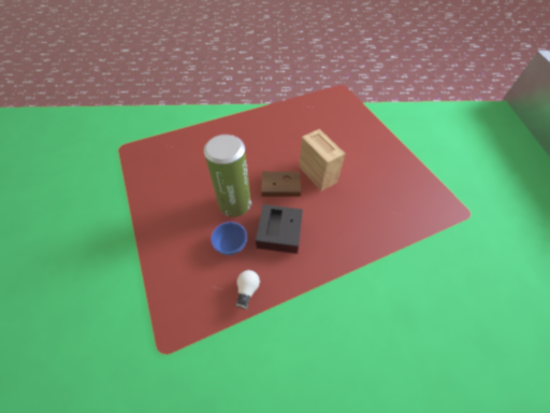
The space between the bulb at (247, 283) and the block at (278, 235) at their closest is 4 cm.
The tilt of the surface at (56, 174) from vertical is 90°.
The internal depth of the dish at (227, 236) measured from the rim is 2 cm.
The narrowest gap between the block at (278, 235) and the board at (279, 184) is 3 cm.
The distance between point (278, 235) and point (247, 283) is 9 cm.
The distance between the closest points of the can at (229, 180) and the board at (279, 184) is 2 cm.
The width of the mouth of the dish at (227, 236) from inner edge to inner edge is 5 cm.
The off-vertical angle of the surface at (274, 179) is 89°.
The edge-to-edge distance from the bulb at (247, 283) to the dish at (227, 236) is 3 cm.
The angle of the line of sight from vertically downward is 35°.
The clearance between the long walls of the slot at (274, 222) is 2 cm.
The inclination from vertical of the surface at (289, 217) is 89°.
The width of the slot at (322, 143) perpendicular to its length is 2 cm.
